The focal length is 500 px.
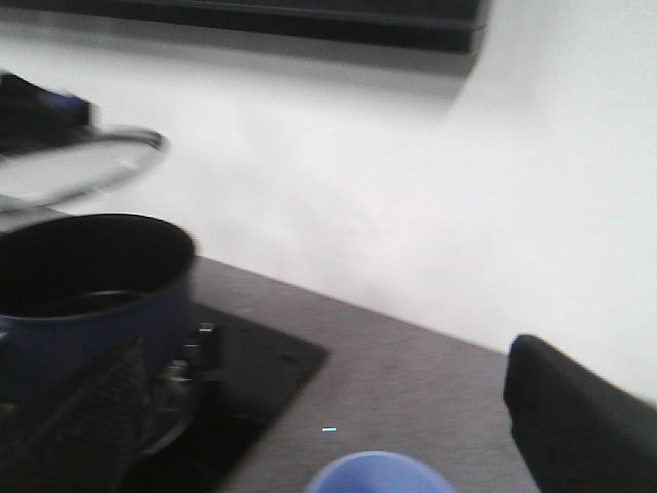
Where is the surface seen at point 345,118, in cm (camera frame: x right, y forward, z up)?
(1.4, 54.2, 12.6)

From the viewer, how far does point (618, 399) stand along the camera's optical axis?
8.0 centimetres

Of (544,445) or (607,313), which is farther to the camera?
(607,313)

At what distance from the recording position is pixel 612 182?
0.449 m

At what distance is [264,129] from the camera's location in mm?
593

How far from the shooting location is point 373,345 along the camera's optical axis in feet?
1.796

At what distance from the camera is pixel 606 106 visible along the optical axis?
430 millimetres

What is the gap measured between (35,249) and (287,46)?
31.6 cm

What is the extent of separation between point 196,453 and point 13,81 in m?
0.300

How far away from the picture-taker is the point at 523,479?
41.2 centimetres

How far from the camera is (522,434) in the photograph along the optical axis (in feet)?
0.320

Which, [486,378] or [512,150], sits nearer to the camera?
[512,150]

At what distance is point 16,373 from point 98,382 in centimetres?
31.2

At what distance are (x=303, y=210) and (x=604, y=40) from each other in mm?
348

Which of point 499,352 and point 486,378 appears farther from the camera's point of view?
point 499,352

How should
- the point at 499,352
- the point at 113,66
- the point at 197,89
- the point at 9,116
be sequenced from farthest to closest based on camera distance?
the point at 113,66 → the point at 197,89 → the point at 499,352 → the point at 9,116

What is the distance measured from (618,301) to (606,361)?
0.226 ft

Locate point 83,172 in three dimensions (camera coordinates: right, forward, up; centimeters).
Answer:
(-16.5, 33.6, 4.2)

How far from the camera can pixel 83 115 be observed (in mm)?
378

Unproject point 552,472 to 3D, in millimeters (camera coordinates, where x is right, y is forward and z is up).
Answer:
(38, 87, -41)

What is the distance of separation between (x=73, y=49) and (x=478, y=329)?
25.08 inches

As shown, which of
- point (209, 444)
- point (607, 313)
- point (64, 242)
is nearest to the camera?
point (209, 444)

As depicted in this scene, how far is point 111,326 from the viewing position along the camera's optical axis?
0.336 metres
